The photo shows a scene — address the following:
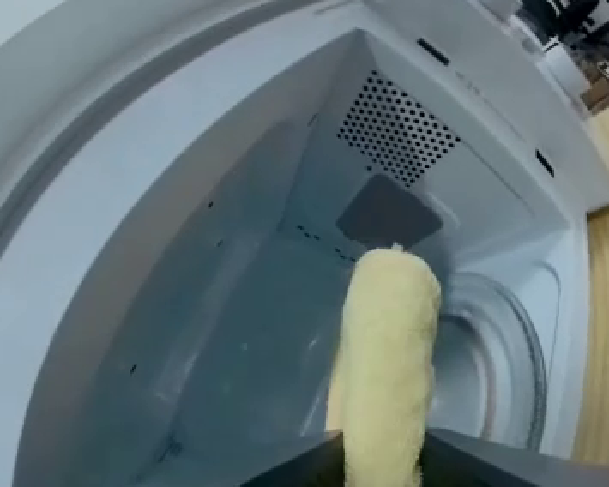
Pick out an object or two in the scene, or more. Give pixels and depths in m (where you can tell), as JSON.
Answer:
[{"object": "glass turntable plate", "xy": [506, 357]}, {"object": "cloth", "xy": [393, 350], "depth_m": 0.082}]

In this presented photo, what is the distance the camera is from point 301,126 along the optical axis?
166 mm

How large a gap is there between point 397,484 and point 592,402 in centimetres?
13.6

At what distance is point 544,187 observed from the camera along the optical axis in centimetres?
11.6

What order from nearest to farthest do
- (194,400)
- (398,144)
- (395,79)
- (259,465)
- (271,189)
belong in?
(259,465) → (395,79) → (398,144) → (271,189) → (194,400)

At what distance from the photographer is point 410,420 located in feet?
0.216

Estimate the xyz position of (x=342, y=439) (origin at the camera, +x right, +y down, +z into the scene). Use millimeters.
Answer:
(9, 67, 72)

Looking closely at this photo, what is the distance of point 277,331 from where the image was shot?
0.321 m

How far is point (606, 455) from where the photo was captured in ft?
0.139

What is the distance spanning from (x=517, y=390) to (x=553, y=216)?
116 mm

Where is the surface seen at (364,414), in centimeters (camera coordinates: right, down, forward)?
(1.7, 5.5, 7.1)

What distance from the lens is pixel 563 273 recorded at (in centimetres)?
10.7

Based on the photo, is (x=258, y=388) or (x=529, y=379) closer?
(x=529, y=379)

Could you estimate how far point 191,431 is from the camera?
0.243 meters

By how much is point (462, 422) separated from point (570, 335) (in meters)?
0.092

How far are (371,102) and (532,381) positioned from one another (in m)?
0.185

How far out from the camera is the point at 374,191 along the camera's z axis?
8.07 inches

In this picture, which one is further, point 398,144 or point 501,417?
point 398,144
